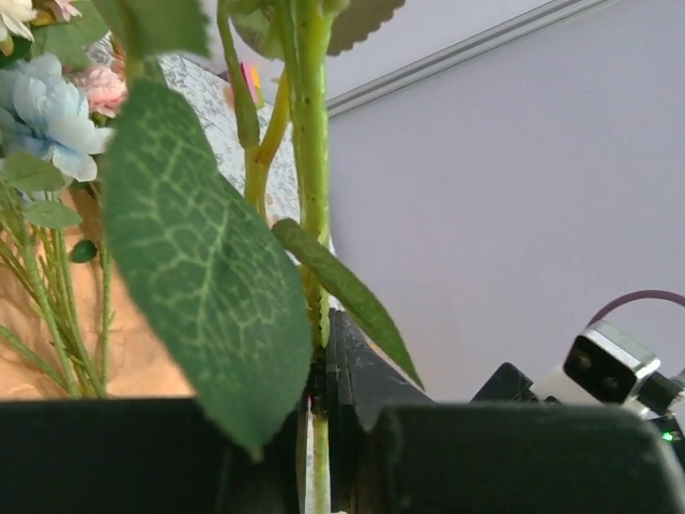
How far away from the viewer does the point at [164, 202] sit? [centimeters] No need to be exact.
5 centimeters
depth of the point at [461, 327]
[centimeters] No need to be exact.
86 centimeters
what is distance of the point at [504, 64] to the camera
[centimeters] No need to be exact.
83 centimeters
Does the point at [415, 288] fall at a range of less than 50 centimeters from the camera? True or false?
False
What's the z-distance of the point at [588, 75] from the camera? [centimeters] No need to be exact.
78 centimeters
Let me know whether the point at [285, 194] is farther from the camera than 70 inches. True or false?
False
